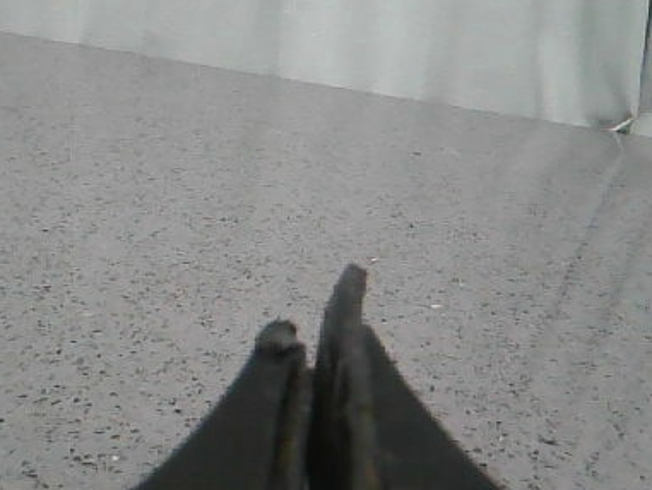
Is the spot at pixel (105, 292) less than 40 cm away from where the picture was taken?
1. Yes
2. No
1. Yes
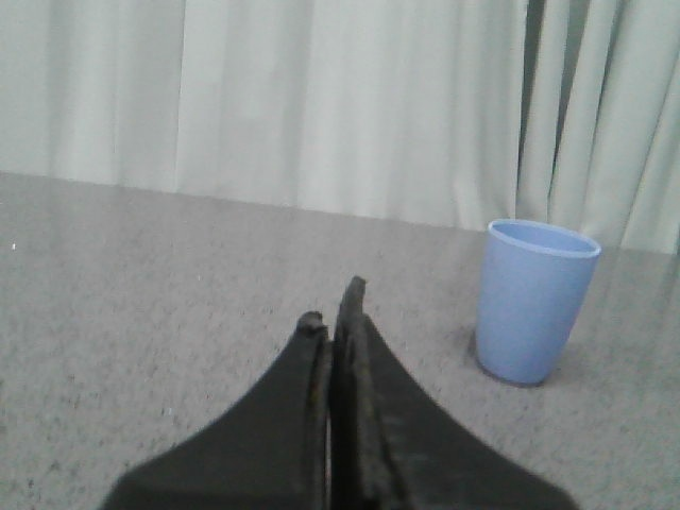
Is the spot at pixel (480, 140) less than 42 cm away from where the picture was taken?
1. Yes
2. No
2. No
